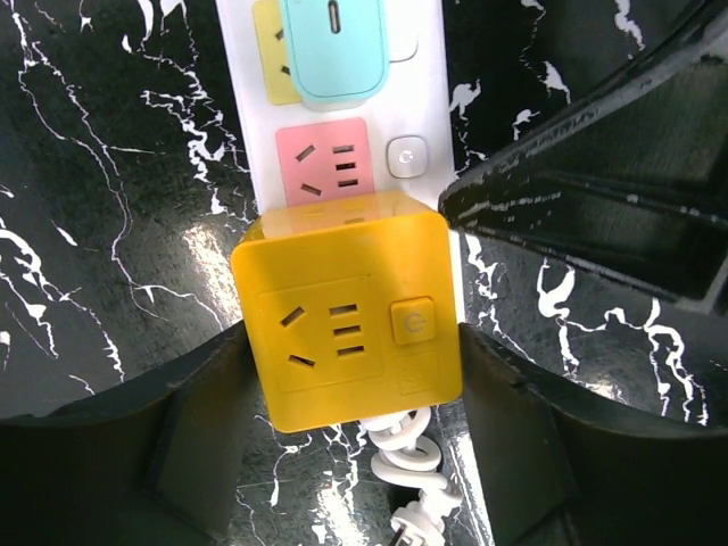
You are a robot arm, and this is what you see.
Prompt: the depth at pixel (x=176, y=399)?
Response: About 81 millimeters.

Prompt: the depth at pixel (x=605, y=52)?
Response: About 196 millimeters.

Prompt: the depth at pixel (x=125, y=447)?
Response: About 62 millimeters.

Prompt: the depth at pixel (x=559, y=300)?
Response: About 229 millimeters.

Prompt: the depth at pixel (x=352, y=373)?
Response: About 126 millimeters.

